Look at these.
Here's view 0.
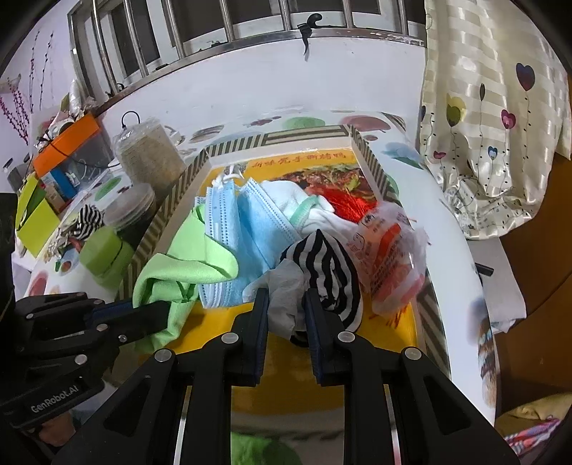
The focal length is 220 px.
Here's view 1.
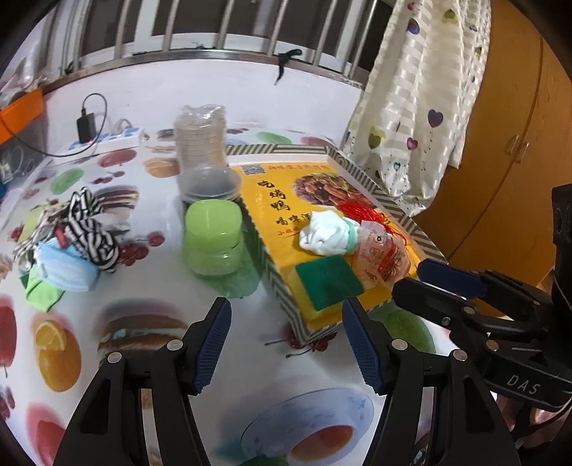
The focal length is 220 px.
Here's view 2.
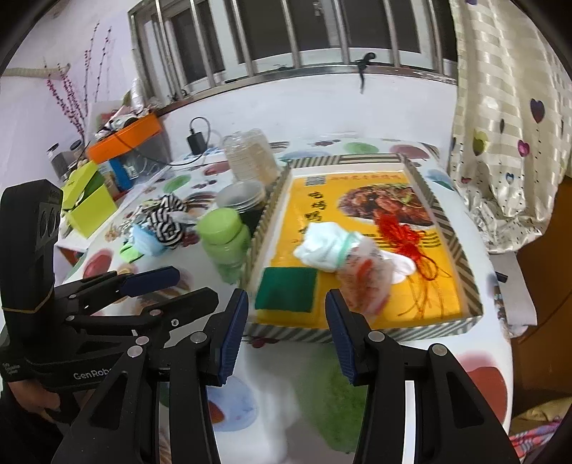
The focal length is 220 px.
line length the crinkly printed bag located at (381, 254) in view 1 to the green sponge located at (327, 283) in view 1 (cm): 6.7
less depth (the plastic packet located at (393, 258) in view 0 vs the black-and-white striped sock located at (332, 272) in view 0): plastic packet
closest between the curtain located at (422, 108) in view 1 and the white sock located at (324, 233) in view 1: white sock
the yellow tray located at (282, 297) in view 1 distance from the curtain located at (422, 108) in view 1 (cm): 78.0
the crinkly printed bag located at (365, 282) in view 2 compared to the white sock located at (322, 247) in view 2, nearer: crinkly printed bag
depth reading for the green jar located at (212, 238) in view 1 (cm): 16.4
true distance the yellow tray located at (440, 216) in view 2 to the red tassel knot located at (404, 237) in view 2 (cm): 5.8
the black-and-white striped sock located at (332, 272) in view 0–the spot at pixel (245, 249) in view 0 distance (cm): 5.6
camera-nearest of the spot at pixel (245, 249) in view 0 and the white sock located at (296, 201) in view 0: spot at pixel (245, 249) in view 0
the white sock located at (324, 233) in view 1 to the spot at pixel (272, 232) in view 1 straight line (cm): 6.4
